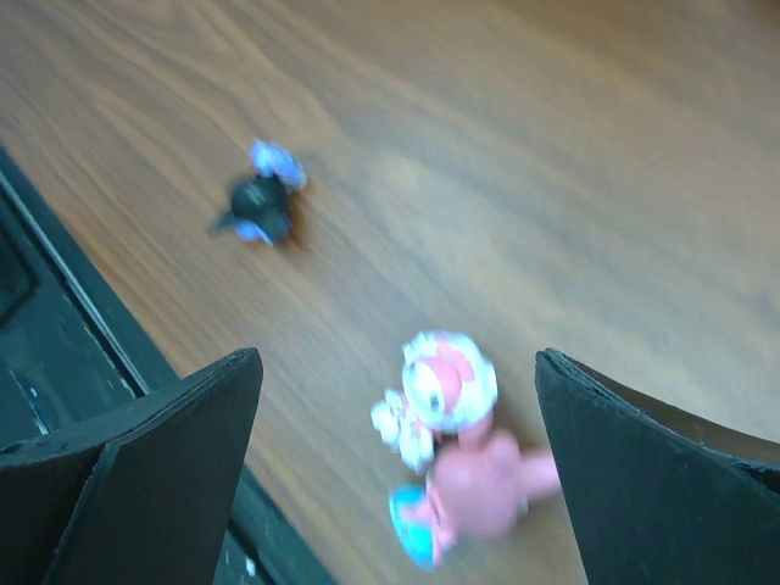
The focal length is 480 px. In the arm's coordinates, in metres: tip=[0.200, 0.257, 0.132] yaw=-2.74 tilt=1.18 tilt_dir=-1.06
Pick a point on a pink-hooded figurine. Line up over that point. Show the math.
Pink-hooded figurine: pixel (447, 396)
Going straight down, the gripper lands at: (439, 385)
Gap right in the image ≈ 0.003 m
Gap up in the image ≈ -0.005 m
Image right, in the arm's axes = (cos(yaw), sin(yaw)) = (cos(-2.74), sin(-2.74)) = (-0.920, -0.391)
Image up, in the arm's axes = (-sin(yaw), cos(yaw)) = (0.391, -0.920)
Move = gap right × image right + gap up × image up = 0.003 × (-0.920, -0.391) + (-0.005) × (0.391, -0.920) = (-0.005, 0.003) m
Target = tip + move = (0.200, 0.257) + (-0.005, 0.003) = (0.195, 0.260) m
Distance to move = √((-0.005)² + 0.003²) = 0.006 m
Lined up before moving (within 0.02 m)? 0.006 < 0.02, so yes
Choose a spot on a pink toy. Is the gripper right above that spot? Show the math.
Pink toy: pixel (478, 492)
Going straight down, the gripper lands at: (439, 385)
Gap right in the image ≈ 0.015 m
Gap up in the image ≈ -0.047 m
Image right, in the arm's axes = (cos(yaw), sin(yaw)) = (cos(-2.74), sin(-2.74)) = (-0.920, -0.391)
Image up, in the arm's axes = (-sin(yaw), cos(yaw)) = (0.391, -0.920)
Move = gap right × image right + gap up × image up = 0.015 × (-0.920, -0.391) + (-0.047) × (0.391, -0.920) = (-0.032, 0.037) m
Target = tip + move = (0.200, 0.257) + (-0.032, 0.037) = (0.168, 0.294) m
Distance to move = √((-0.032)² + 0.037²) = 0.049 m
Lined up (within 0.02 m)? 0.049 ≥ 0.02, so no
